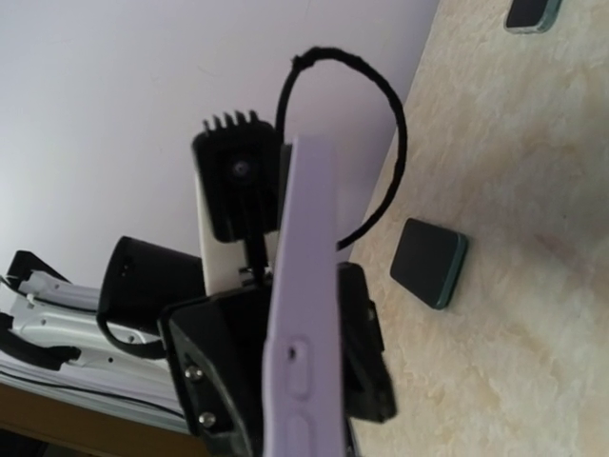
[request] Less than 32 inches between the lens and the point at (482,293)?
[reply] yes
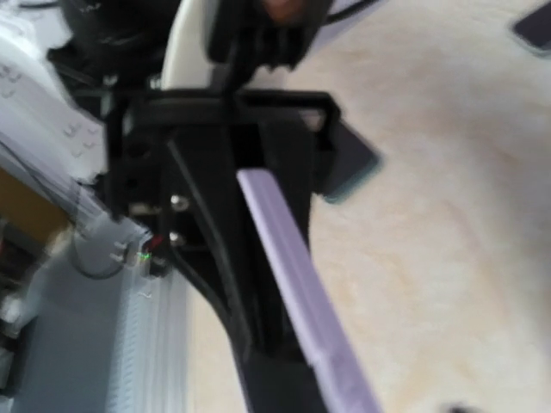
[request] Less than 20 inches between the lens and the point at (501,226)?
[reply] yes
